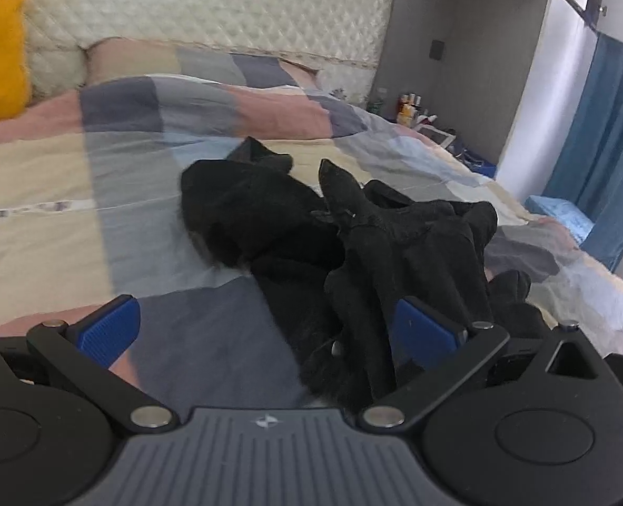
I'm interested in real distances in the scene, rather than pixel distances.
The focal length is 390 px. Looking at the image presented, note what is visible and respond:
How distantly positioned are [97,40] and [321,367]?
1.012 m

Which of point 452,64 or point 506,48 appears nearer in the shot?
point 506,48

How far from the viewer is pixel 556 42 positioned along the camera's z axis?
1334 millimetres

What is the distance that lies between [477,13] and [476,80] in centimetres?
31.2

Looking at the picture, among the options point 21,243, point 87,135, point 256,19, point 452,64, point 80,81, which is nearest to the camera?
point 21,243

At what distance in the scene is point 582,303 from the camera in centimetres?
59.9

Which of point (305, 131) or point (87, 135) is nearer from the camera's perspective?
point (87, 135)

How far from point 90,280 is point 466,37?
176.6 centimetres

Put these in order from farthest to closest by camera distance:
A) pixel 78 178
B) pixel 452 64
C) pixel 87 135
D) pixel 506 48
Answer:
pixel 452 64 → pixel 506 48 → pixel 87 135 → pixel 78 178

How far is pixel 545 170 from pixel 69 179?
7.155 feet

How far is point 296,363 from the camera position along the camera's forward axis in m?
0.381

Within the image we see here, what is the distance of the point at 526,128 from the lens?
1.529m

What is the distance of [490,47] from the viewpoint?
1429mm

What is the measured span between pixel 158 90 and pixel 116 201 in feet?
1.153

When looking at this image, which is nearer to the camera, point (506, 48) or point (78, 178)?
point (78, 178)

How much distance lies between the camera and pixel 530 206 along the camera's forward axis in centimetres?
161.5

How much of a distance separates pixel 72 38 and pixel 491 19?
1597 millimetres

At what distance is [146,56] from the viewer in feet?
2.801

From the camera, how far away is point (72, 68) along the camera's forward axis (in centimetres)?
85.0

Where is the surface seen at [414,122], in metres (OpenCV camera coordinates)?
(0.440, -0.535, 1.570)

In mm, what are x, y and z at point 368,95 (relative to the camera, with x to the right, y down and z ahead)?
(239, -621, 1498)

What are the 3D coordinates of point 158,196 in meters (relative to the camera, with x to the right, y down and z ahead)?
(-0.224, -0.082, 0.552)

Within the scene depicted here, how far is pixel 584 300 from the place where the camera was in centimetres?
60.4
